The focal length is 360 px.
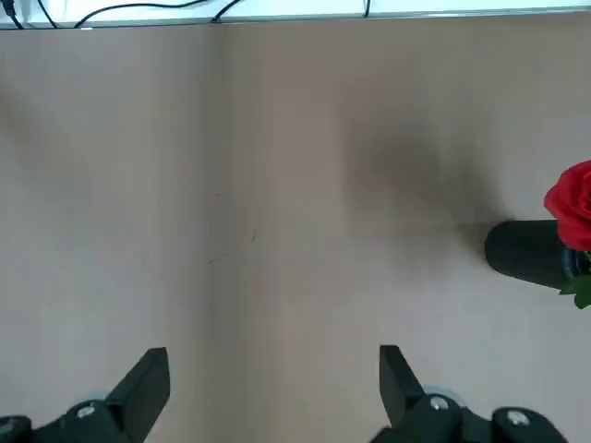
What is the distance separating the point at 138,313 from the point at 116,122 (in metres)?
0.341

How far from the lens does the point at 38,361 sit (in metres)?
0.626

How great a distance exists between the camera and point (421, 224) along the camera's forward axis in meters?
0.625

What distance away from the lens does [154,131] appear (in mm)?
630

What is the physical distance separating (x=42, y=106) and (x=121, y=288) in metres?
0.354

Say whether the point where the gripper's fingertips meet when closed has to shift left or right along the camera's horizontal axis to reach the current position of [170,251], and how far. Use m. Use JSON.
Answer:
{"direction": "left", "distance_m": 0.213}

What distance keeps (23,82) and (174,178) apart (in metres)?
0.321

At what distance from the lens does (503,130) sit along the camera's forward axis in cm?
62.6

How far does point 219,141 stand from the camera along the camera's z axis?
629mm

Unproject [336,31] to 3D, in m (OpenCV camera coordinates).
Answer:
(0.071, -0.339, 0.630)

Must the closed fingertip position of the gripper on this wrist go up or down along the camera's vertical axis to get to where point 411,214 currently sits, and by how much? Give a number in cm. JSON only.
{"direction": "up", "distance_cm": 7.0}

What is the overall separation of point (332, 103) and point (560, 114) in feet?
1.316

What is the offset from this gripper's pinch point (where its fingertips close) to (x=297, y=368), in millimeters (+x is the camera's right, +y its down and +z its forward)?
(10, 201, 469)

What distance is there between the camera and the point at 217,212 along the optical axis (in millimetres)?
627

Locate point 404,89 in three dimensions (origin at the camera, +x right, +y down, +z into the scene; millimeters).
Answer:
(191, -235, 627)

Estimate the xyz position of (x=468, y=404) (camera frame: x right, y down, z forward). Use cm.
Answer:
(30.1, 31.9, 62.2)

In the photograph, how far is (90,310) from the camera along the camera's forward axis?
2.056ft

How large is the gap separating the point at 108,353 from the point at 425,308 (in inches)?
22.15

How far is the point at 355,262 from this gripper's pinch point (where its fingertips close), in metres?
0.483

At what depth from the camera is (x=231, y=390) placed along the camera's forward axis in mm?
625

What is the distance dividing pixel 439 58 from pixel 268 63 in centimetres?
30.2

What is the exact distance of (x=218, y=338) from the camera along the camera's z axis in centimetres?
62.6
